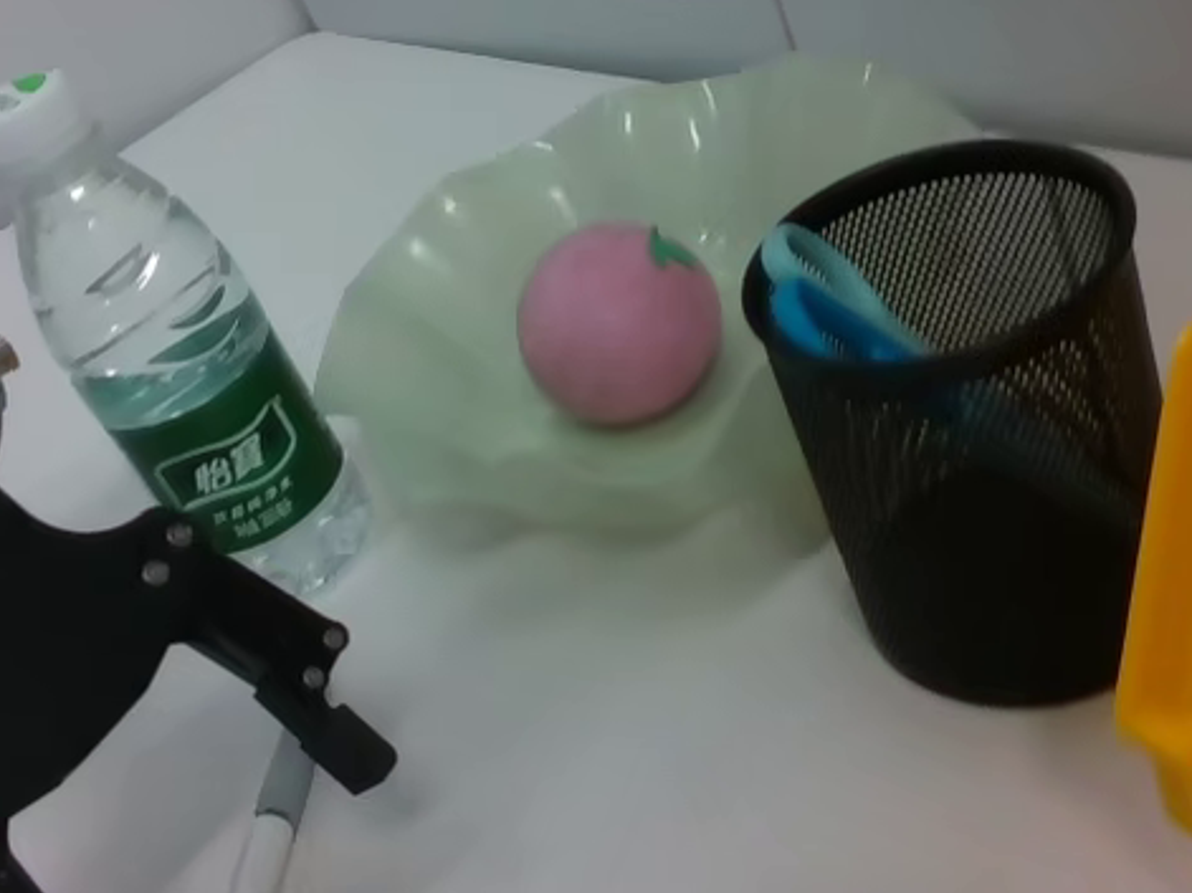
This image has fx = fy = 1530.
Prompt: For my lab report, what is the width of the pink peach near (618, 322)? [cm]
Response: 6.3 centimeters.

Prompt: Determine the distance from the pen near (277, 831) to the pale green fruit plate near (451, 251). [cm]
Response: 21.8 centimeters.

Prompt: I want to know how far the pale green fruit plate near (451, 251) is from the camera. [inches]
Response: 21.3 inches.

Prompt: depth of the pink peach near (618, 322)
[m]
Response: 0.461 meters.

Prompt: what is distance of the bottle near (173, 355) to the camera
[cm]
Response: 43.6 centimeters.

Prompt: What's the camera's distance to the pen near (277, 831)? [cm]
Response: 39.8 centimeters.

